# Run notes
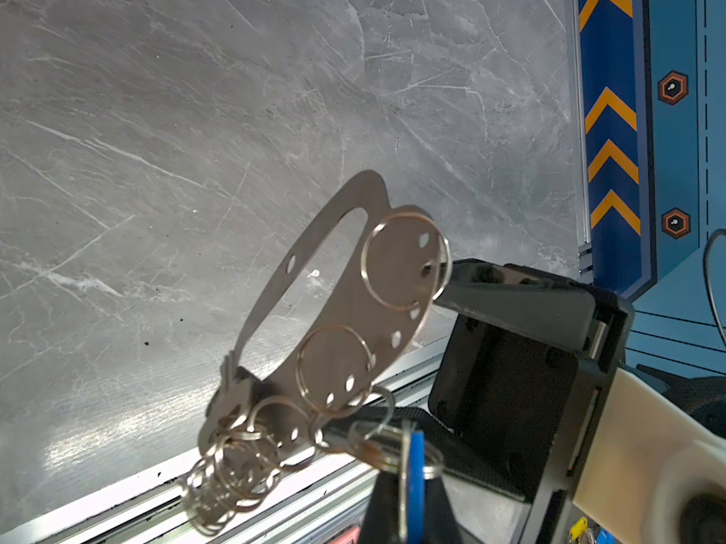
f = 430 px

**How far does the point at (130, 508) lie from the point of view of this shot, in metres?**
approx. 0.412 metres

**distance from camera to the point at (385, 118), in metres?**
approx. 0.480 metres

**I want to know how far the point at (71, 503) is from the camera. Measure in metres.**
approx. 0.386 metres

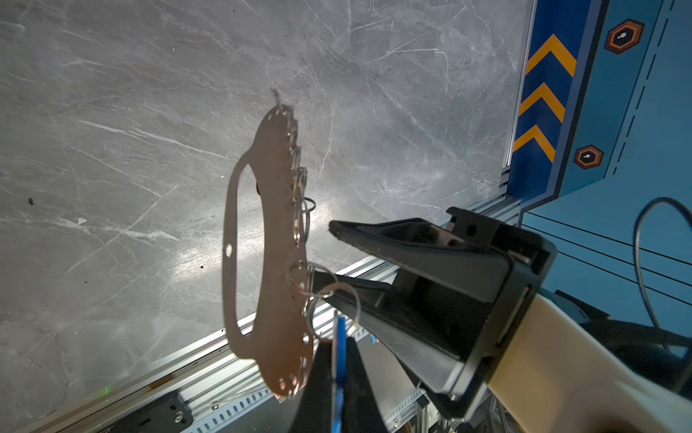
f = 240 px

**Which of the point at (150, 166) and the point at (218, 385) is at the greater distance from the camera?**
the point at (218, 385)

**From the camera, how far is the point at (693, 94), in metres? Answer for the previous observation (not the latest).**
approx. 0.573 metres

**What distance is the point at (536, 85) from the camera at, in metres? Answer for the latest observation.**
approx. 0.545 metres

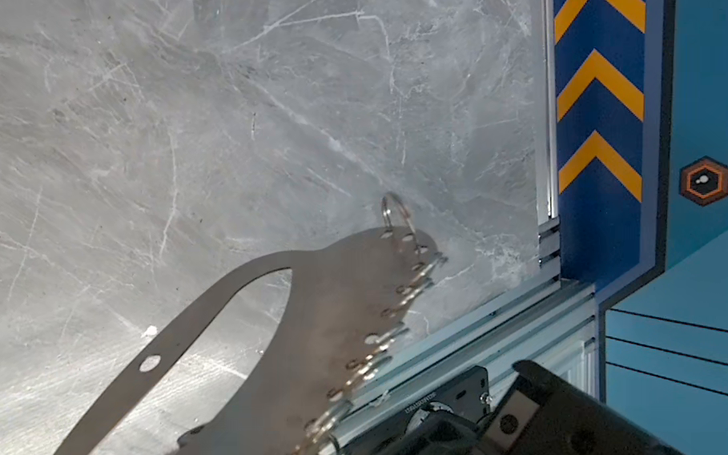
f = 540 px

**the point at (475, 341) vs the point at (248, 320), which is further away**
the point at (475, 341)

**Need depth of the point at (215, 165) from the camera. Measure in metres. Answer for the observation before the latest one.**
approx. 0.284 metres

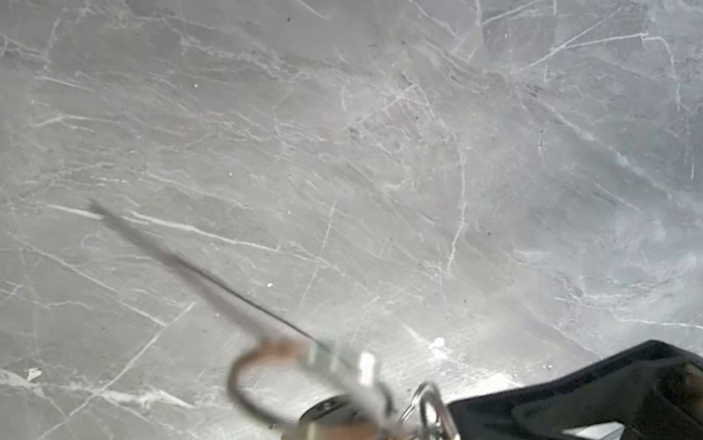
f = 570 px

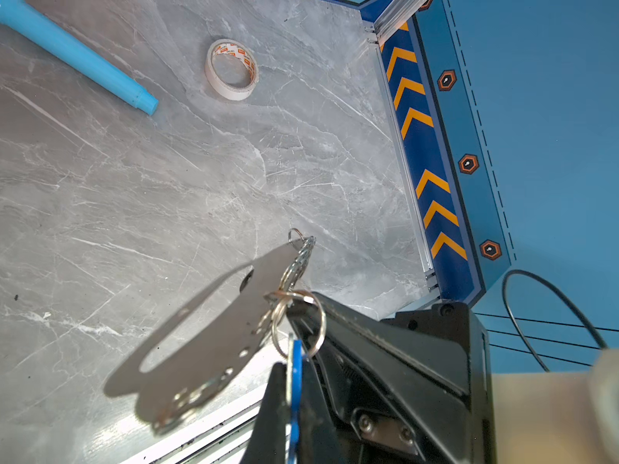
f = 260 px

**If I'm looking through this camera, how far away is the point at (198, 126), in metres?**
approx. 0.425 metres

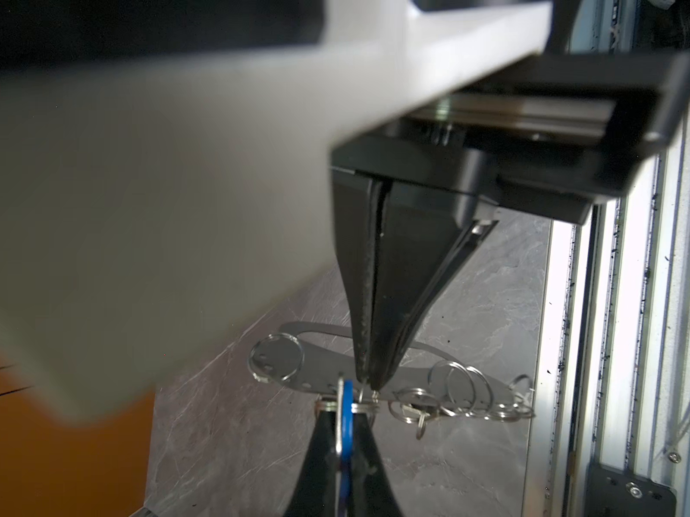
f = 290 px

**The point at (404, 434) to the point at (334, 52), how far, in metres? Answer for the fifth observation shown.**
approx. 0.690 metres

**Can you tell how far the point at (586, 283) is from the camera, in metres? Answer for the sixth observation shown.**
approx. 0.355 metres

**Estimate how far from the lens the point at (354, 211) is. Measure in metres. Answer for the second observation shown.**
approx. 0.400 metres

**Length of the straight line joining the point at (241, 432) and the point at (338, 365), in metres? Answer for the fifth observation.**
approx. 0.383 metres

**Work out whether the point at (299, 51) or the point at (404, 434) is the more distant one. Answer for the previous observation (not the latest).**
the point at (299, 51)

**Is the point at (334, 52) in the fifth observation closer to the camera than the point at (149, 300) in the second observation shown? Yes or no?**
no

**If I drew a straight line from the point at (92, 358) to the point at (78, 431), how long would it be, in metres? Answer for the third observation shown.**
approx. 0.053 metres

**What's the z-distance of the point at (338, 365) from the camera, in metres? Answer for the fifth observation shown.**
approx. 0.133 metres

